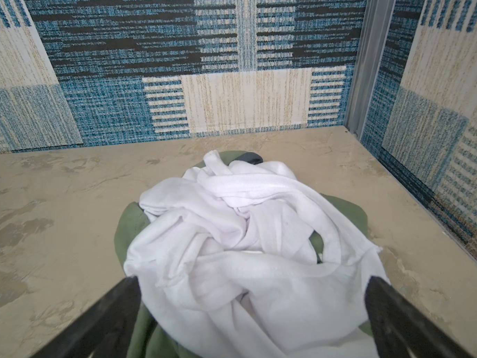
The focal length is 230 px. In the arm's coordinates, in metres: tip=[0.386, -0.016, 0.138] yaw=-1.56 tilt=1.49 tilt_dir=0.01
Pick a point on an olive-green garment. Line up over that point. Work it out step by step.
Olive-green garment: pixel (155, 352)
Going straight down, the gripper lands at: (252, 354)
Error right in the image ≈ -0.058 m
Error up in the image ≈ 0.009 m
Image right, in the arm's axes = (cos(yaw), sin(yaw)) = (cos(-1.56), sin(-1.56)) = (0.011, -1.000)
Image up, in the arm's axes = (-sin(yaw), cos(yaw)) = (1.000, 0.011)
Move = error right × image right + error up × image up = -0.058 × (0.011, -1.000) + 0.009 × (1.000, 0.011) = (0.008, 0.058) m
Target = tip + move = (0.386, -0.016) + (0.008, 0.058) = (0.394, 0.042) m
Distance to move = √(0.008² + 0.058²) = 0.059 m
Already lined up (within 0.02 m)? 0.059 ≥ 0.02, so no
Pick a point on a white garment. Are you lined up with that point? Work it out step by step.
White garment: pixel (240, 296)
Going straight down, the gripper lands at: (252, 354)
Error right in the image ≈ -0.007 m
Error up in the image ≈ 0.028 m
Image right, in the arm's axes = (cos(yaw), sin(yaw)) = (cos(-1.56), sin(-1.56)) = (0.011, -1.000)
Image up, in the arm's axes = (-sin(yaw), cos(yaw)) = (1.000, 0.011)
Move = error right × image right + error up × image up = -0.007 × (0.011, -1.000) + 0.028 × (1.000, 0.011) = (0.028, 0.007) m
Target = tip + move = (0.386, -0.016) + (0.028, 0.007) = (0.414, -0.009) m
Distance to move = √(0.028² + 0.007²) = 0.029 m
Lined up (within 0.02 m)? 0.029 ≥ 0.02, so no
